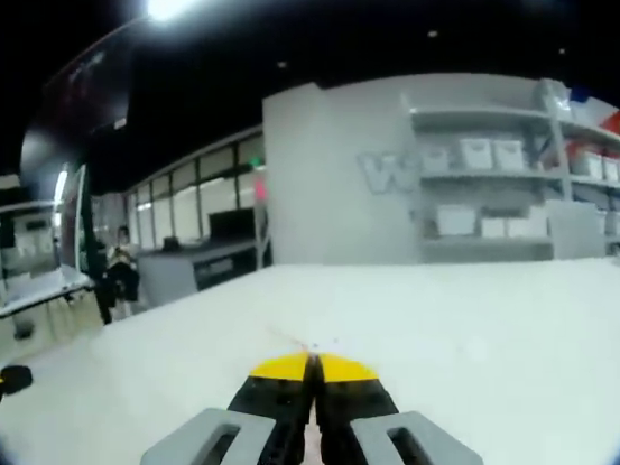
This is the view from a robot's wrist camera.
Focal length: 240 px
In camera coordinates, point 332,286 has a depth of 0.73 meters.
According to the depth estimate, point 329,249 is 2.76 meters from the camera.
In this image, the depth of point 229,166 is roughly 3.75 meters.
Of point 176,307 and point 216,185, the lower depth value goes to point 176,307.
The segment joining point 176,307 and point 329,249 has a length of 2.26 meters.
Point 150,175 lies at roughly 4.38 meters from the camera.
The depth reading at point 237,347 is 0.37 meters.
